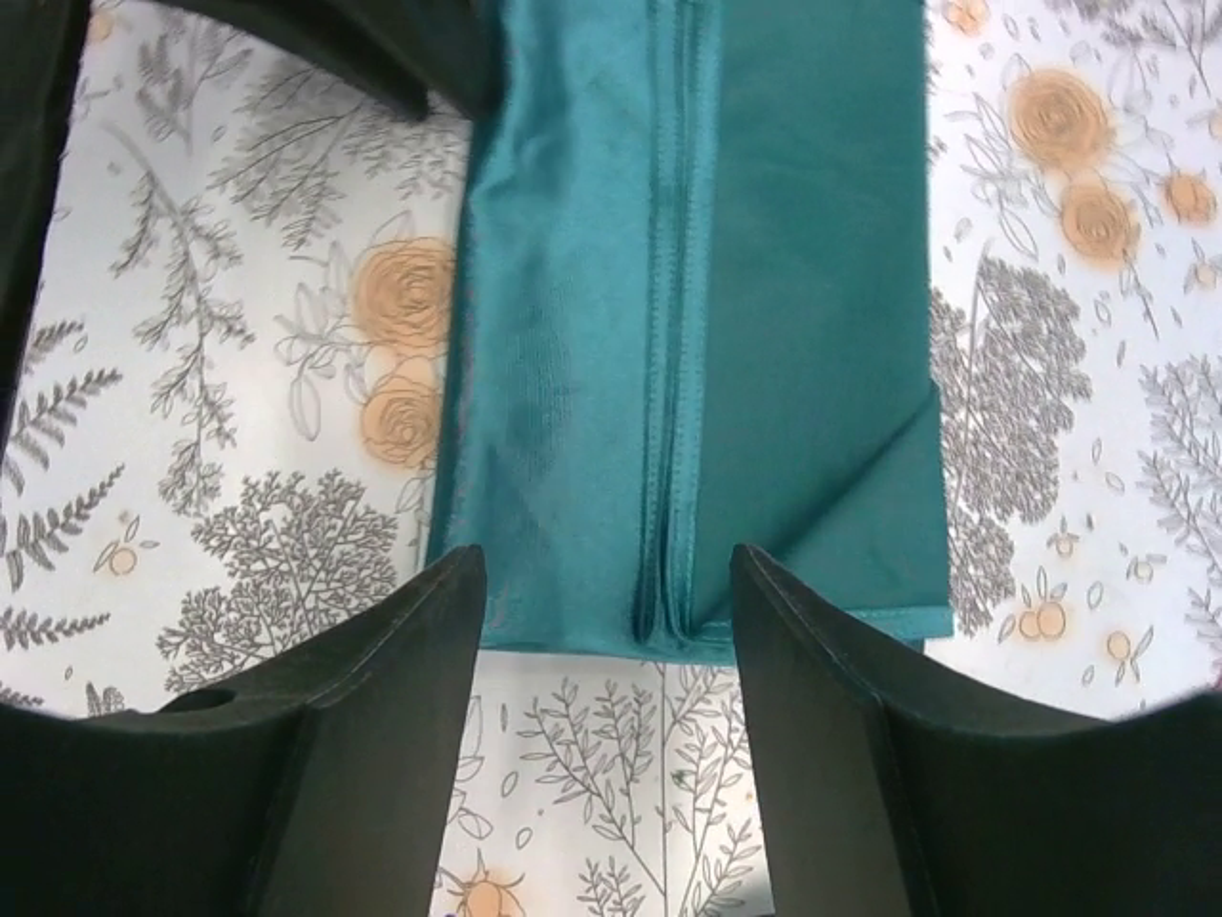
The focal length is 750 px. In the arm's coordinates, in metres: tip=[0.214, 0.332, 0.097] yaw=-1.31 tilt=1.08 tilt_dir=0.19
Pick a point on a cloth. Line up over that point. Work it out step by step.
Cloth: at (673, 300)
Where the gripper would land: (576, 581)
Gap right in the picture ≈ 0.030 m
Gap up in the picture ≈ 0.089 m
Picture right, in the arm's axes = (cos(yaw), sin(yaw)) = (cos(-1.31), sin(-1.31)) = (0.258, -0.966)
Picture up, in the arm's axes = (-sin(yaw), cos(yaw)) = (0.966, 0.258)
Move = gap right × picture right + gap up × picture up = 0.030 × (0.258, -0.966) + 0.089 × (0.966, 0.258) = (0.094, -0.006) m
Goal = tip + move = (0.214, 0.332) + (0.094, -0.006) = (0.308, 0.326) m
Distance to move = √(0.094² + (-0.006)²) = 0.094 m
Already lined up (within 0.02 m)? 0.094 ≥ 0.02, so no
